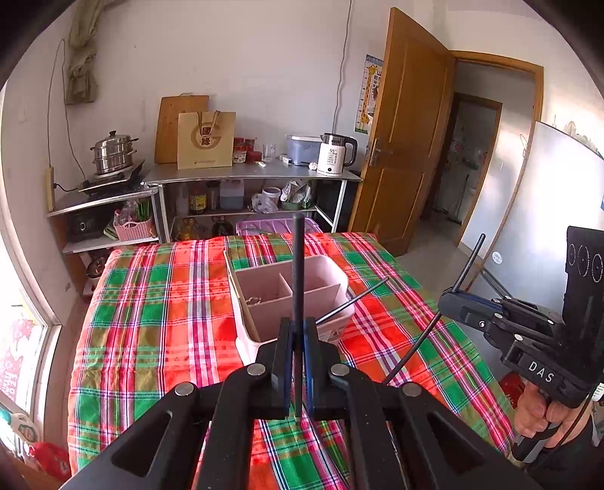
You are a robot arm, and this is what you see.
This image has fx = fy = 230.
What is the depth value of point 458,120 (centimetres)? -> 230.9
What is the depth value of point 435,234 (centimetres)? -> 269.8
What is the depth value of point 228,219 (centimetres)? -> 153.2
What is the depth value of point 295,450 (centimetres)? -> 22.7
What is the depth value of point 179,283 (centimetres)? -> 43.6
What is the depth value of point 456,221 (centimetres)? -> 334.9
